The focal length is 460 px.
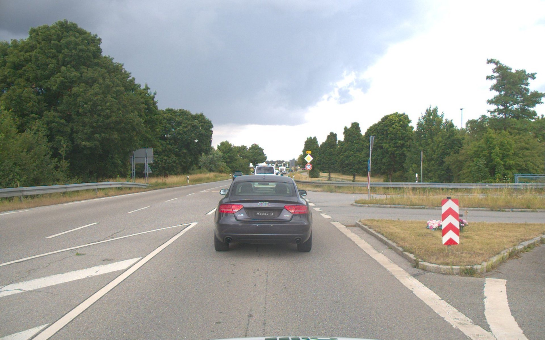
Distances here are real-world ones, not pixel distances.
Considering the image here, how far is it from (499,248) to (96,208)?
14.5 metres

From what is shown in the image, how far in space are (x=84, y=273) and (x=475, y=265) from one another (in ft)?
19.2

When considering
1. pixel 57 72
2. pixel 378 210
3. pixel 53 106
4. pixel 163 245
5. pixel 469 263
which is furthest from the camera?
pixel 53 106

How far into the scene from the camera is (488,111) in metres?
38.6

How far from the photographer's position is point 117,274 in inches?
262

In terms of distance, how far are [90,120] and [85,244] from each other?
77.9ft

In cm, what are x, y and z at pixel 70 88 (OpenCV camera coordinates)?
(-1439, -526, 3201)

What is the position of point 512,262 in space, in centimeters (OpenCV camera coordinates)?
(397, 154, 773)

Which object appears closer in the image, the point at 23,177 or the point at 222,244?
the point at 222,244

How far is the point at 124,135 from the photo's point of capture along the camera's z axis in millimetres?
37613

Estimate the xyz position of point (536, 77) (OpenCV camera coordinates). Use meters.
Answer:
(20.91, -6.90, 36.94)

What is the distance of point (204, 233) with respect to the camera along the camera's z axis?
1094cm

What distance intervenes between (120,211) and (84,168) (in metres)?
20.6

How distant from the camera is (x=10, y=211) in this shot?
15949mm

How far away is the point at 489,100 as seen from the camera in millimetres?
37726

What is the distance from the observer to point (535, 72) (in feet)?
121

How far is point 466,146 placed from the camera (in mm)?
35640

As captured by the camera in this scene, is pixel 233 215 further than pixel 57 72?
No

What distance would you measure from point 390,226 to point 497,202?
10.8 meters

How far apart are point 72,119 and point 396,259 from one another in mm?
37135

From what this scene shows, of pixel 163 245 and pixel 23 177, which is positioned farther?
pixel 23 177

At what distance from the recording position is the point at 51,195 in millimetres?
23836

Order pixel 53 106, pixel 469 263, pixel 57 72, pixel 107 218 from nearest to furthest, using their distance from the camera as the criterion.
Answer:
pixel 469 263, pixel 107 218, pixel 57 72, pixel 53 106
